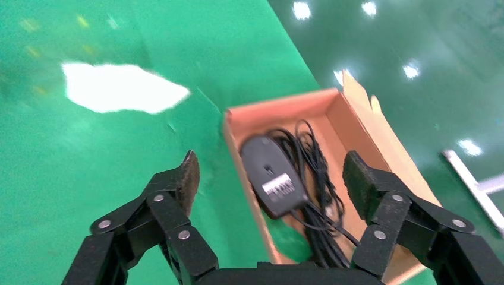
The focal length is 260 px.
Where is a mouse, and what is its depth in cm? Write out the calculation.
Position in the image: (273, 176)
Opposite edges: (252, 136), (290, 211)
Size in the image = √((290 − 252)² + (211 − 136)²) = 84 px
True size ≈ 10.6 cm
Depth = focal length × true size ÷ size in the image = 260 × 10.6 ÷ 84 = 32.8 cm
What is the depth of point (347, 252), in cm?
32.9
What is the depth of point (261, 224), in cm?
28.9
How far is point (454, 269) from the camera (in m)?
0.08
